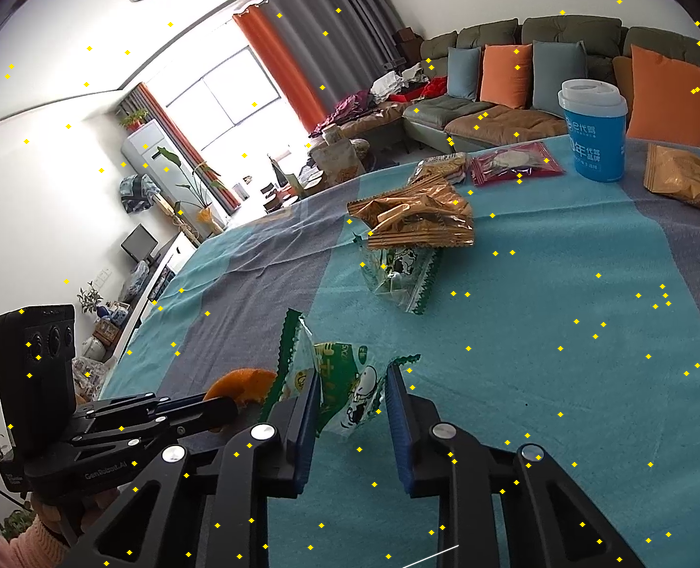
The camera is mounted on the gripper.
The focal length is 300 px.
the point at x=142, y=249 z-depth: 229.6 cm
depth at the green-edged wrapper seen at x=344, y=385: 10.6 cm
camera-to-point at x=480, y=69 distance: 128.6 cm
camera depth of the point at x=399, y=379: 9.9 cm
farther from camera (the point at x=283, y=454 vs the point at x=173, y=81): the point at x=173, y=81
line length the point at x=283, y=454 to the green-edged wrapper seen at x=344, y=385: 4.5 cm
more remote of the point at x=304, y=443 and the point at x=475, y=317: the point at x=475, y=317
